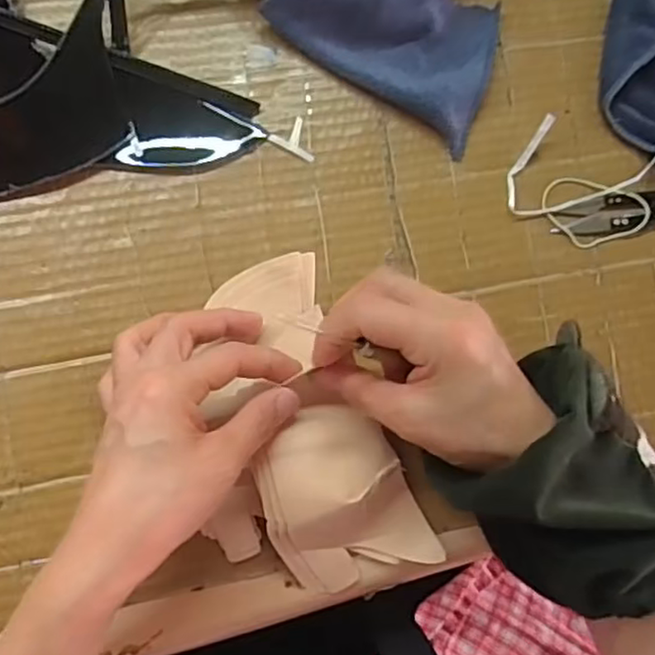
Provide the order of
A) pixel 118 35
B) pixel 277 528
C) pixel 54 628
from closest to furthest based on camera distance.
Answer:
pixel 54 628 → pixel 277 528 → pixel 118 35

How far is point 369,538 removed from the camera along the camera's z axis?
14.37 inches

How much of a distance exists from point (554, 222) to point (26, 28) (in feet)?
1.10

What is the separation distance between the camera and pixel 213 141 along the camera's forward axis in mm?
389

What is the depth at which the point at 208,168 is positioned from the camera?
389 mm

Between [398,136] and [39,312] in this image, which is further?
[398,136]

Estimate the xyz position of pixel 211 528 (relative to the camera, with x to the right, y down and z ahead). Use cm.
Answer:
(-6.3, 11.0, 35.7)

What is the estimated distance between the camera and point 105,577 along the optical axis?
267 millimetres

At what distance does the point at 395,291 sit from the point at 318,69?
175 millimetres

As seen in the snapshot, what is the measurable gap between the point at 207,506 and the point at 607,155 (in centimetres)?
32.5

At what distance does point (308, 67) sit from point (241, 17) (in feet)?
0.16

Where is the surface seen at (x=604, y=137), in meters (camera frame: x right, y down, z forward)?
(0.177, -0.121, 0.424)

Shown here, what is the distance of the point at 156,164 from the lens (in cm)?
38.4

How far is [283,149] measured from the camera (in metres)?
0.40

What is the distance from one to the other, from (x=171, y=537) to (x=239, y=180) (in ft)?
0.68

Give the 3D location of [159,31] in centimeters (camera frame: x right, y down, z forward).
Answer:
(-9.9, -17.5, 39.6)

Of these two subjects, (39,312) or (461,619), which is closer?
(39,312)

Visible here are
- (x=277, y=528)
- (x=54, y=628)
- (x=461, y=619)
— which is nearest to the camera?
(x=54, y=628)

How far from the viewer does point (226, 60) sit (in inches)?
15.70

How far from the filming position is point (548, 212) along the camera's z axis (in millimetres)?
411

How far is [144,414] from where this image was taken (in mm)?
288

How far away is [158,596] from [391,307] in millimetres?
202

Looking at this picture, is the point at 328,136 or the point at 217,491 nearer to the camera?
the point at 217,491
